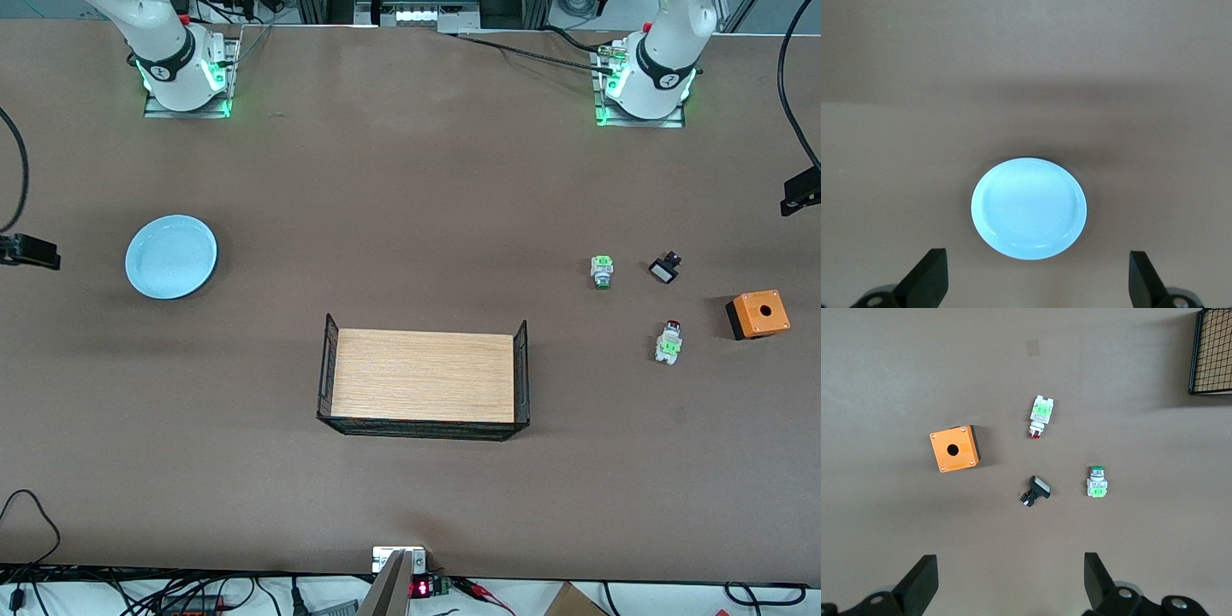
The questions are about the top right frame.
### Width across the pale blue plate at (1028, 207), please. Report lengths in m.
0.190

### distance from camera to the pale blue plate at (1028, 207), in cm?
51.7

